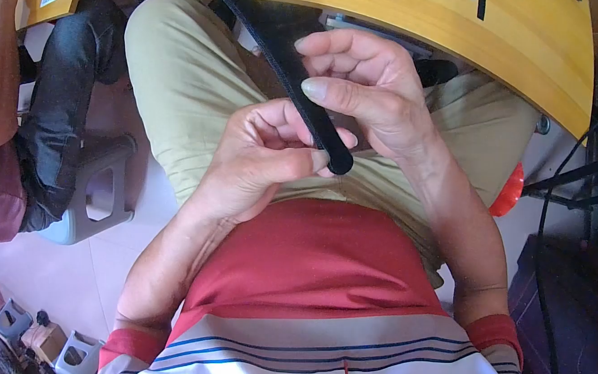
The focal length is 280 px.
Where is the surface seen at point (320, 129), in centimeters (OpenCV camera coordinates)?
(1.6, -4.3, 20.1)

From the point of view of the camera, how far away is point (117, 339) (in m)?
0.227

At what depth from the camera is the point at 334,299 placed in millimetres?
217

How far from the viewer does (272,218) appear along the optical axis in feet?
0.989

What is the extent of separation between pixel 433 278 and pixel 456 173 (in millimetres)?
188

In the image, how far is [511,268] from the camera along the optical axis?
922 millimetres

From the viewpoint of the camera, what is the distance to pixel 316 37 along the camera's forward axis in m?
0.174

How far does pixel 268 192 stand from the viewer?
256 millimetres

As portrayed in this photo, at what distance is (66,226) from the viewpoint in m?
0.528

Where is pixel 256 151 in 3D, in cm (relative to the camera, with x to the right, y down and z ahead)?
(-3.2, -2.7, 20.4)

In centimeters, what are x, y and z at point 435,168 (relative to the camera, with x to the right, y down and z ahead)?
(12.1, -1.9, 22.4)

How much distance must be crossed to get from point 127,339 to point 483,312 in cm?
42.2

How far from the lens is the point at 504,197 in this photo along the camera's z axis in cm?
79.5

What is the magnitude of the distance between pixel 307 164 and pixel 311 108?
1.65 inches

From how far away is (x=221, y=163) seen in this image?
21.7 cm
